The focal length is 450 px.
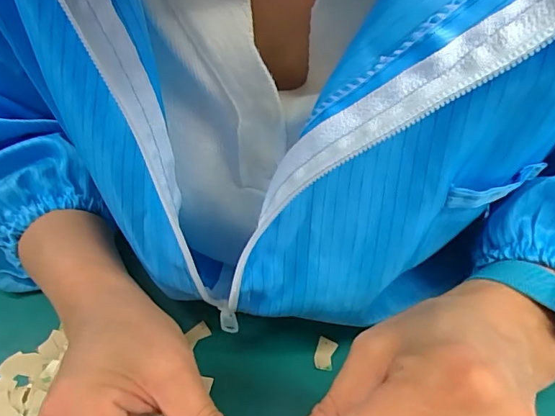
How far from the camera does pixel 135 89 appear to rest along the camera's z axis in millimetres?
168

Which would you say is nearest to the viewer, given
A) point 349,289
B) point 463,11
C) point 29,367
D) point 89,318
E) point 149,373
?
point 463,11

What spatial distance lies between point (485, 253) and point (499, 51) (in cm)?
12.7

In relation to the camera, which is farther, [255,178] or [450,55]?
[255,178]

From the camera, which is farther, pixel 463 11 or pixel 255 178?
pixel 255 178

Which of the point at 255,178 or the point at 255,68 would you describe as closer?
the point at 255,68

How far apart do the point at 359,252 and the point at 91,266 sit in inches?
5.54

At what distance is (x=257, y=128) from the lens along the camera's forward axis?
8.25 inches

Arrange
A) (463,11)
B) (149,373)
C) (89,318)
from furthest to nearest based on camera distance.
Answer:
(89,318), (149,373), (463,11)

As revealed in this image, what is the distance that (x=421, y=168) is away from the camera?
0.646 ft

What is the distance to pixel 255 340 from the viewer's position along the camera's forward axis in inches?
11.01

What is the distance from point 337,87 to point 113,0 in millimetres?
87

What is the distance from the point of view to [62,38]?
190mm

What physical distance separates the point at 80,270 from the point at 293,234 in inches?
4.68

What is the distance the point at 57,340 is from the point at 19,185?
0.102 meters

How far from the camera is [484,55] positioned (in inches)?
5.65

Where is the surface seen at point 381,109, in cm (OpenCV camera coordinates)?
(3.4, -3.3, 15.4)

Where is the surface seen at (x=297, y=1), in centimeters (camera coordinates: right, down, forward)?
(0.8, -8.5, 18.8)

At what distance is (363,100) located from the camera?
155 millimetres

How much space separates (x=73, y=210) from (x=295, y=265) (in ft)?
0.491

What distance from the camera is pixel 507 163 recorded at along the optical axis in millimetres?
205

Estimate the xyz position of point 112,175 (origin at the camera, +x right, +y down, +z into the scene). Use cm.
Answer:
(-8.1, -1.6, 21.3)

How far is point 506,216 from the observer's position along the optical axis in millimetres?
233
